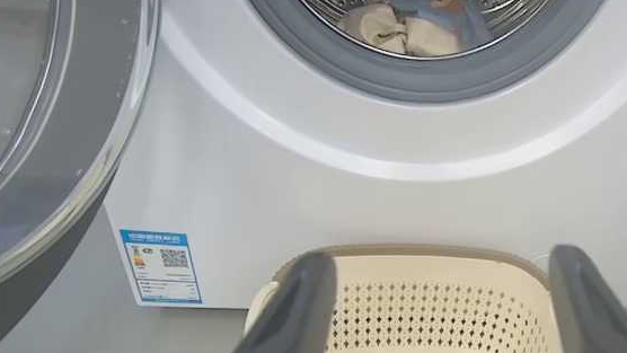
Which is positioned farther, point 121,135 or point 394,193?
point 394,193

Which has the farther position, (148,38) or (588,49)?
(588,49)

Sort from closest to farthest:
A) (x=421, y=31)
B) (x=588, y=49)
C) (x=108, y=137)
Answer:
(x=108, y=137) < (x=588, y=49) < (x=421, y=31)

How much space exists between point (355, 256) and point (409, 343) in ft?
0.432

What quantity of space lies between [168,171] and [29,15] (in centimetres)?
24.8

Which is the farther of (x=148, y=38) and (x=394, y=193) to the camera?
(x=394, y=193)

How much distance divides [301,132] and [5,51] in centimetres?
25.8

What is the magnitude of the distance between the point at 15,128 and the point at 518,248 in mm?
453

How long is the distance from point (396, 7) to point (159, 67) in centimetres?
26.6

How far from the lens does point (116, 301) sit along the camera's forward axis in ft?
2.344

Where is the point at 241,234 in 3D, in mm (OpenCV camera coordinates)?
(-69, 60, 598)

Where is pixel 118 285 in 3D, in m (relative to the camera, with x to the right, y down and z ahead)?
(-0.227, 0.132, 0.738)

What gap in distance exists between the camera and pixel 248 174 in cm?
55.4

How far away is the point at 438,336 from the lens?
0.611 m

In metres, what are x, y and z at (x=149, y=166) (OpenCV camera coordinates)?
(-0.147, -0.009, 0.561)

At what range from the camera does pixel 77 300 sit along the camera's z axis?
0.720 metres

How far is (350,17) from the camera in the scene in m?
0.648

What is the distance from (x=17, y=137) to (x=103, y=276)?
453 mm

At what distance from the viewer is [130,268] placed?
647 millimetres

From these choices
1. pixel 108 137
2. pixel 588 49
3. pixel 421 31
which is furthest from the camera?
pixel 421 31

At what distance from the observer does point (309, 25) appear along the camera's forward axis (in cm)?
48.2

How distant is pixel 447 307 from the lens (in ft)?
1.953

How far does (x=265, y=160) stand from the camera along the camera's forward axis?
0.542 metres
